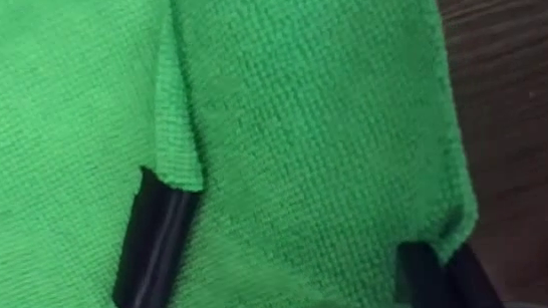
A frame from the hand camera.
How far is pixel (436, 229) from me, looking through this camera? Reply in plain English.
From the viewpoint of this photo, pixel (436, 229) is 17cm away.
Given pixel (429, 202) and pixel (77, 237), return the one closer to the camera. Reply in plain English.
Of pixel (429, 202) and pixel (77, 237), the camera is closer to pixel (429, 202).
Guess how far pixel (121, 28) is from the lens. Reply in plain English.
Seen from the camera, pixel (121, 28) lies at a depth of 21cm.
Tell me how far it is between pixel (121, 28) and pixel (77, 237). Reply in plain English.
From pixel (121, 28) to pixel (77, 237) it is 6cm.
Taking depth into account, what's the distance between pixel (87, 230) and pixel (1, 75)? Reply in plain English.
A straight line from pixel (87, 230) to pixel (1, 75) would be 5cm long.
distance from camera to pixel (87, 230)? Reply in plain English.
The distance between the lens and pixel (87, 230) is 22cm.
